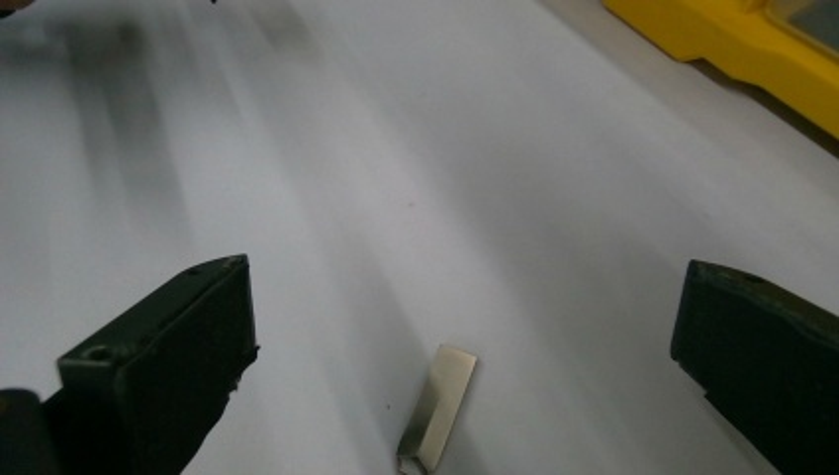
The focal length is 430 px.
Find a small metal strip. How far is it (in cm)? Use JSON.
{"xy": [424, 438], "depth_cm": 12.1}
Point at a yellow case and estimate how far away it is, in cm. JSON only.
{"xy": [733, 32], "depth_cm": 16.0}
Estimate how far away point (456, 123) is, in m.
0.184
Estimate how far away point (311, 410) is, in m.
0.132
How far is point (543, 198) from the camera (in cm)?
16.0
